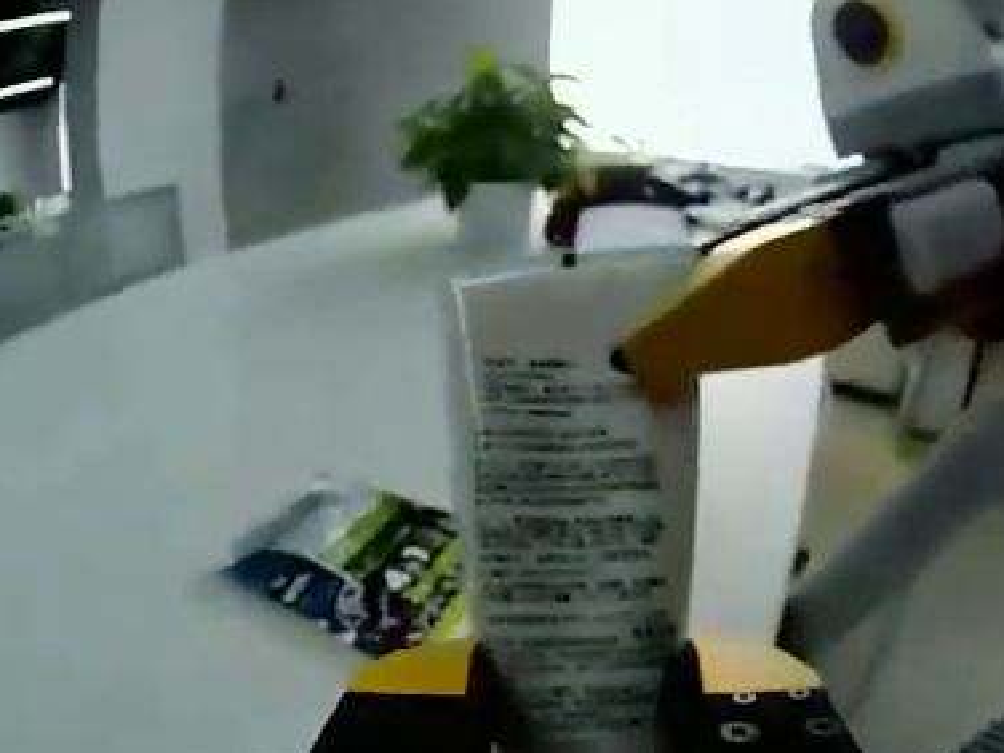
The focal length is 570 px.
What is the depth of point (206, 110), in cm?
204.9
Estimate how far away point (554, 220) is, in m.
1.041
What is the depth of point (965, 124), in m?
0.119
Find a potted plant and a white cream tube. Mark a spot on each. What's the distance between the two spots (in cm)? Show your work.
Potted plant: at (497, 140), depth ≈ 87.2 cm
White cream tube: at (575, 495), depth ≈ 11.0 cm
Offset in the image plane ≈ 46.5 cm
Depth offset = 87.2 - 11.0 = 76.2 cm
Straight-line distance = sqrt(offset in the image plane^2 + depth offset^2) = sqrt(46.5^2 + 76.2^2) = 89.3 cm
